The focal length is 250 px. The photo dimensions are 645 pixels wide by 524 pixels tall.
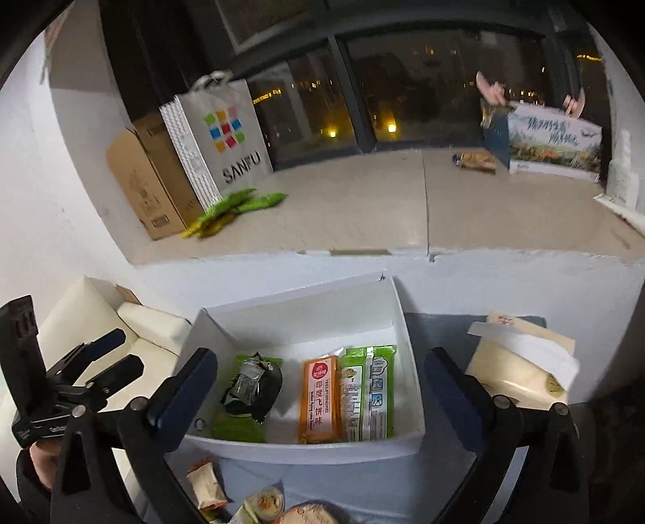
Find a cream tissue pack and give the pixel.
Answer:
[524,367]

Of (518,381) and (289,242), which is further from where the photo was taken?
(289,242)

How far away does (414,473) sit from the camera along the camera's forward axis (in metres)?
0.20

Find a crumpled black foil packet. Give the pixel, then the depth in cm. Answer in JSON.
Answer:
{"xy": [251, 387], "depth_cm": 29.9}

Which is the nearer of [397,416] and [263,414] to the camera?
[397,416]

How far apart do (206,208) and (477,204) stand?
28.65 inches

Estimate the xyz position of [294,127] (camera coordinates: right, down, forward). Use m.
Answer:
(-0.082, -0.534, 0.757)

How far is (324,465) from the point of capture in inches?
9.32

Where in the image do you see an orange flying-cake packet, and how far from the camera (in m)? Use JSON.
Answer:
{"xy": [320, 399], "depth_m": 0.293}

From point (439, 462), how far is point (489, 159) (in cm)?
59.2

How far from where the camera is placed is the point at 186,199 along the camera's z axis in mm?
654

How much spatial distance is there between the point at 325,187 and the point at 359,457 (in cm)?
53.9

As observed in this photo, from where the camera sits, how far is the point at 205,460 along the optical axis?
0.26m

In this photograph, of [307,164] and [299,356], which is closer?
[299,356]

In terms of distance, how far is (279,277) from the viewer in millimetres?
424

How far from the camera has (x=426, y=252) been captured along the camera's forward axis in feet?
0.96

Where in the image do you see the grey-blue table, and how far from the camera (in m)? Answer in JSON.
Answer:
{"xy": [363, 476], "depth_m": 0.214}

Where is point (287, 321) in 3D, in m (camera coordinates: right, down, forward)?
(-0.044, 0.062, 0.357)

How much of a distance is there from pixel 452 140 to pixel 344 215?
50.5 cm

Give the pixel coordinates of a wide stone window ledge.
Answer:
(363, 210)

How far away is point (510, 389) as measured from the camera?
0.17m

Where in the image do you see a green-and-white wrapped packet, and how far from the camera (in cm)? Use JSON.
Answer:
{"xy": [369, 395], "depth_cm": 27.8}

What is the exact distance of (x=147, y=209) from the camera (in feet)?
2.12
